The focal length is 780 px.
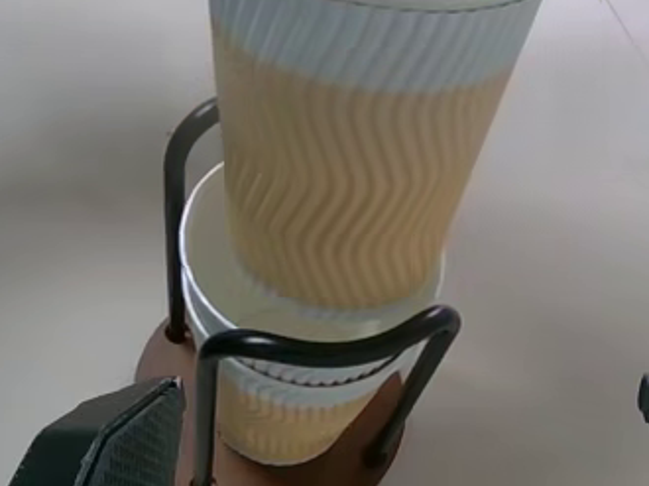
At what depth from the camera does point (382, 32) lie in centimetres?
13.4

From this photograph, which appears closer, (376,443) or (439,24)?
(439,24)

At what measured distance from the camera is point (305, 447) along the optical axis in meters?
0.25

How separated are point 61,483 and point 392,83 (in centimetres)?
9.5

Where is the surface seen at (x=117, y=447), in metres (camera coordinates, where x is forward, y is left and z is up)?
(0.076, 0.021, -0.021)

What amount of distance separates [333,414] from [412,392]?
25mm

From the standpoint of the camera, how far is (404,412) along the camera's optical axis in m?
0.24

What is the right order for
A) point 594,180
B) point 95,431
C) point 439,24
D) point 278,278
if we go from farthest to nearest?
point 594,180, point 278,278, point 439,24, point 95,431

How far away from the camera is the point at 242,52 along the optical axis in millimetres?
148

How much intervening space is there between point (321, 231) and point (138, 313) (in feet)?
0.54

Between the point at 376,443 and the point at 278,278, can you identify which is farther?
the point at 376,443

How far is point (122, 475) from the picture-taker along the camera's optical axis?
7.7 centimetres

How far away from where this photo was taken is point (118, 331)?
307 mm

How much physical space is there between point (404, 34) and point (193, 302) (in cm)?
10.2

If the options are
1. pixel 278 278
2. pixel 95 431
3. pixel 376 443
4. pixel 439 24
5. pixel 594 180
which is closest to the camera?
pixel 95 431

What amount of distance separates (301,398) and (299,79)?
0.319 feet

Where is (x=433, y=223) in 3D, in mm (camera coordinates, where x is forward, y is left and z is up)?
(178, -25, 4)

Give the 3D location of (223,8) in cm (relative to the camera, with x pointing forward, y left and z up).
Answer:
(14.7, 1.8, 4.2)

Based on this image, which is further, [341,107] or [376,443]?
[376,443]

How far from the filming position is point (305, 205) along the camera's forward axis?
0.547 feet

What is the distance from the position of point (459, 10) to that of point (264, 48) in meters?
0.04

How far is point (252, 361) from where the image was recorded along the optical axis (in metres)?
0.19

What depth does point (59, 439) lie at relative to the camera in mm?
75
